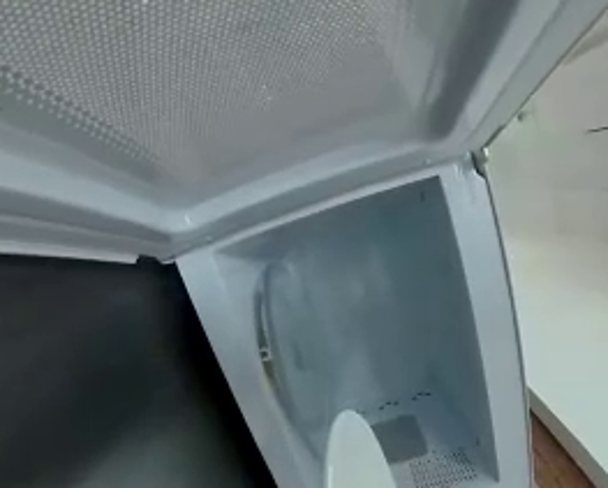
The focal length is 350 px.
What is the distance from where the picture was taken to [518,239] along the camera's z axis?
11.091 feet

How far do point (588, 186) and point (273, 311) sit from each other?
3.45 metres

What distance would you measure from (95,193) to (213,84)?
0.07 m

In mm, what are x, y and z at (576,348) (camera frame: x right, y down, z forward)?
(1175, 369, 1216)

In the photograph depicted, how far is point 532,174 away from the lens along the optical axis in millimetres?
3528

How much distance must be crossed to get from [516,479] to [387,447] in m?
0.17

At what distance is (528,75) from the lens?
0.14 meters

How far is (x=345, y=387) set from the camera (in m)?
0.52

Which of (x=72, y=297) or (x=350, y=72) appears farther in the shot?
(x=72, y=297)

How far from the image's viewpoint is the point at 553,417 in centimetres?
90.7

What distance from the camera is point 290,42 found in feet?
0.36

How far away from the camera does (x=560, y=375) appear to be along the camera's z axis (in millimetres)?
1082

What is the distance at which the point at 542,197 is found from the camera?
3424 mm

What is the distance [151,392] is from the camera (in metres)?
0.20

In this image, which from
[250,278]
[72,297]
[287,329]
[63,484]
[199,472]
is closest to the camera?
[63,484]

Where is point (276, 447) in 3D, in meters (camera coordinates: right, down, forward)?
(-0.027, 0.174, 0.268)

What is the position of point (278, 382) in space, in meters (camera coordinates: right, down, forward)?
(-0.024, 0.123, 0.297)

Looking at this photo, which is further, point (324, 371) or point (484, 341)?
point (324, 371)

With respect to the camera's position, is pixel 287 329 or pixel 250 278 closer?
pixel 250 278

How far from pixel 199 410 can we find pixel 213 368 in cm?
5.3

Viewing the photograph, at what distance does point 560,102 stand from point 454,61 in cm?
322.2

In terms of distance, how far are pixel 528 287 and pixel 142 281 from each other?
239.7 centimetres

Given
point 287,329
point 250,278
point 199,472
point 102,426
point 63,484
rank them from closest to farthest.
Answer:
1. point 63,484
2. point 102,426
3. point 199,472
4. point 250,278
5. point 287,329
